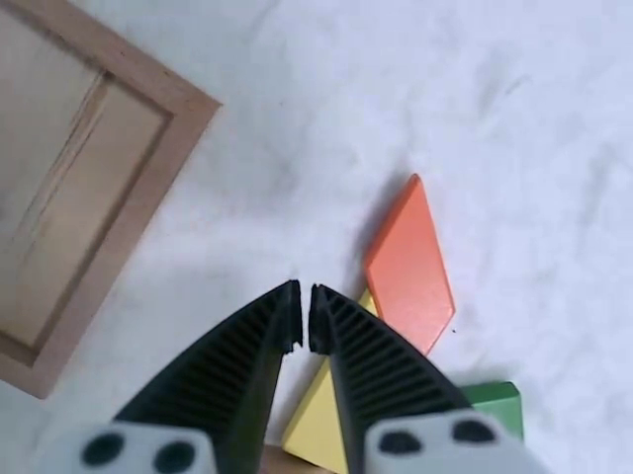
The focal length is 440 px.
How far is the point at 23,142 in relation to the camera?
14.0cm

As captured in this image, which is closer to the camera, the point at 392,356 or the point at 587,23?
the point at 392,356

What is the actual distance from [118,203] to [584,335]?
166 mm

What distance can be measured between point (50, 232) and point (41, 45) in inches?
2.27

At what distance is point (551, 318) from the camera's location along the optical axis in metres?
0.158

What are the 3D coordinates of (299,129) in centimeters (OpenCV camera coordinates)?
(-0.9, -3.4, 14.1)

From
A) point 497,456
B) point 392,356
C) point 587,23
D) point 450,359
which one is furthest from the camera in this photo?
point 450,359

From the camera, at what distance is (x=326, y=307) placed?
4.51 inches

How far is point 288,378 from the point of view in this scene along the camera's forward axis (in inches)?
6.43

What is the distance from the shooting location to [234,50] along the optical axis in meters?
0.136

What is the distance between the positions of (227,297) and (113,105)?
0.071 m

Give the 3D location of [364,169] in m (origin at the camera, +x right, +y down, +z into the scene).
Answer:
(0.012, -0.022, 0.145)

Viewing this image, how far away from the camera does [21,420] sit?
16.6cm

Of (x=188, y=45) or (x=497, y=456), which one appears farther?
(x=188, y=45)

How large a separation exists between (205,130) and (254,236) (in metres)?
0.037

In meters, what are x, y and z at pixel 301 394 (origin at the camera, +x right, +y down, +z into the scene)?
(-0.010, 0.058, 0.165)

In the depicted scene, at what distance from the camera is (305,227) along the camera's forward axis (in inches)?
5.88

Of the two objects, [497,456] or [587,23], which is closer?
[497,456]

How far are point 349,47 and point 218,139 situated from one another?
50 millimetres

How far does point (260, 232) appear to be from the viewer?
150mm

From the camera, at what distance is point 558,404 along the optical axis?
16.6 cm

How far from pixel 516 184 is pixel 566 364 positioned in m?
0.070

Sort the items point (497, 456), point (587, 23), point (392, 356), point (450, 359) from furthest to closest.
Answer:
point (450, 359) > point (587, 23) > point (392, 356) > point (497, 456)
